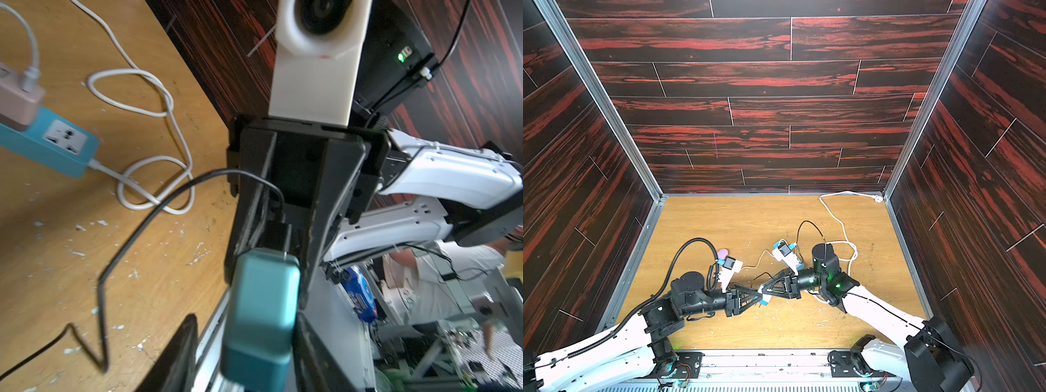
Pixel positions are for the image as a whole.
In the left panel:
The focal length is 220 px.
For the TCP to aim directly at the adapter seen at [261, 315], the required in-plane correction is 8 mm right and 17 mm up.
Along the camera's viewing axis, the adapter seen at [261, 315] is 80 mm out.
